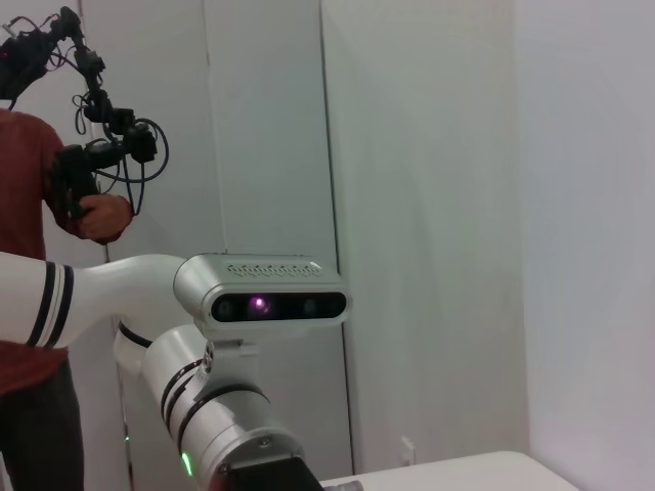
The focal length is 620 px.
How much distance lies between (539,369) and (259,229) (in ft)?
5.171

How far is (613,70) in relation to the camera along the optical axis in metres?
0.661

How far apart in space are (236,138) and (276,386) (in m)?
0.918

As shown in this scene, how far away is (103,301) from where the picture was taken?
460 millimetres

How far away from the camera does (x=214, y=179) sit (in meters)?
2.264

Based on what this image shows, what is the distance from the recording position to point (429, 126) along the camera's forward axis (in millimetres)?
1450

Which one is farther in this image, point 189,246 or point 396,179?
point 189,246

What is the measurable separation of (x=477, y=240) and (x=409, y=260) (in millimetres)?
368

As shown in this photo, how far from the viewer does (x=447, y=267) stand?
4.565ft

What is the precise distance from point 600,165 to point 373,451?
1.558m

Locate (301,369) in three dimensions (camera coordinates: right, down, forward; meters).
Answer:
(-0.120, 0.453, 2.278)

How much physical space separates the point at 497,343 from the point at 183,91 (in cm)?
153.3

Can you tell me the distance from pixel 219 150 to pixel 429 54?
1056 millimetres

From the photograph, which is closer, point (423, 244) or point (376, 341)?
point (423, 244)

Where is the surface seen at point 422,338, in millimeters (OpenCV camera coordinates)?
(222, 230, 1561)

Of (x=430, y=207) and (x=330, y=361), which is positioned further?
(x=330, y=361)

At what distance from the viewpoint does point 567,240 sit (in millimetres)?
760

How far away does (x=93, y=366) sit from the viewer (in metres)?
2.264

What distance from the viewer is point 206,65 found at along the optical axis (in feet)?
7.334

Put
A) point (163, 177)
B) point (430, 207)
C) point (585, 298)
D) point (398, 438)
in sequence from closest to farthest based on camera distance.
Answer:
1. point (585, 298)
2. point (430, 207)
3. point (398, 438)
4. point (163, 177)

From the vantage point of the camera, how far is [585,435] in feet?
2.469

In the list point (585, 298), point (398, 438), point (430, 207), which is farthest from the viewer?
point (398, 438)

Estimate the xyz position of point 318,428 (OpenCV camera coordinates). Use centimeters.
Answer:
(-5.6, 67.1, 229.8)
